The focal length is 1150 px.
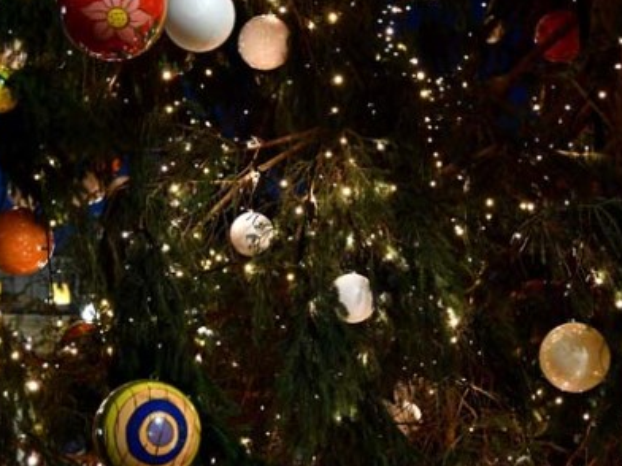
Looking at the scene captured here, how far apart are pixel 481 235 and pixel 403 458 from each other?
105cm

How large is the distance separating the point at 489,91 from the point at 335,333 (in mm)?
1804

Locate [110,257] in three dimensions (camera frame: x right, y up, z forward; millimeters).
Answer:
(-673, -82, 3837)

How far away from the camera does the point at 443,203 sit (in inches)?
181

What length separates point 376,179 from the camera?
438 cm

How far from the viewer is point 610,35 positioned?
4.83 metres

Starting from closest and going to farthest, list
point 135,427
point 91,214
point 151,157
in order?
point 135,427 < point 91,214 < point 151,157

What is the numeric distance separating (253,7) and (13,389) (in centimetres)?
178

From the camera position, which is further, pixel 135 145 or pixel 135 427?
pixel 135 145

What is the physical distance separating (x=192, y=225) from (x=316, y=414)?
1.20m

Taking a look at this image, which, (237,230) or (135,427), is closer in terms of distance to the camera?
(135,427)

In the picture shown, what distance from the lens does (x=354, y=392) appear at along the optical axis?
406 cm

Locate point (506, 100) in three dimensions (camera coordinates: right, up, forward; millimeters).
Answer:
(929, 628, 5484)

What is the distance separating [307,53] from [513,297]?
4.39 ft

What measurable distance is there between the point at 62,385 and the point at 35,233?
1.09 metres

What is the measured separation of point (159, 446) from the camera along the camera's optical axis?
2.98 metres

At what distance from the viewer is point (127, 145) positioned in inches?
142

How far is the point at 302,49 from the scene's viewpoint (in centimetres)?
458

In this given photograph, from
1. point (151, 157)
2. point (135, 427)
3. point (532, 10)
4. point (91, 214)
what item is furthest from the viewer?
point (532, 10)

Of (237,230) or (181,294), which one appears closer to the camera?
(181,294)

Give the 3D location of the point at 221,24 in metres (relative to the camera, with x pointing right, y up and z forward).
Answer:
(-0.26, 0.61, 3.38)

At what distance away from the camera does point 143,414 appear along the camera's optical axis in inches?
118

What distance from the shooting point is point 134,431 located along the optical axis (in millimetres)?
2980
